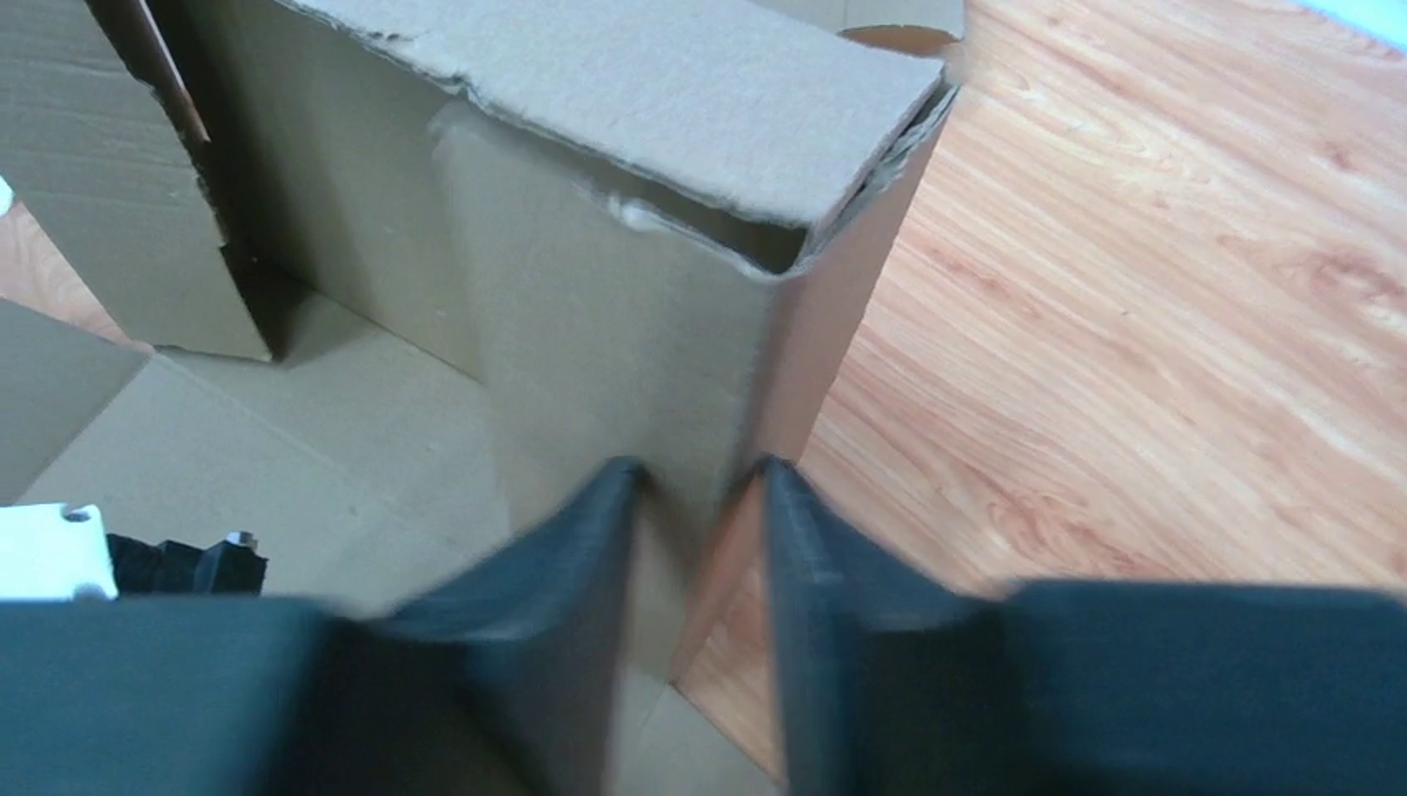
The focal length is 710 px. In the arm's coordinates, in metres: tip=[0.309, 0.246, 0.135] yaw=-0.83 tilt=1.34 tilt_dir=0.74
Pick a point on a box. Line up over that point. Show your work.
Box: at (573, 194)
Going straight down, the gripper lands at: (667, 479)
Error right in the image ≈ -0.012 m
Error up in the image ≈ 0.024 m
Image right, in the arm's axes = (cos(yaw), sin(yaw)) = (cos(-0.83), sin(-0.83)) = (0.675, -0.738)
Image up, in the arm's axes = (-sin(yaw), cos(yaw)) = (0.738, 0.675)
Move = error right · image right + error up · image up = -0.012 · (0.675, -0.738) + 0.024 · (0.738, 0.675) = (0.010, 0.025) m
Goal = tip + move = (0.309, 0.246) + (0.010, 0.025) = (0.319, 0.271) m
Length of the move = √(0.010² + 0.025²) = 0.027 m
Lined up to begin with (within 0.02 m)? 0.027 ≥ 0.02, so no
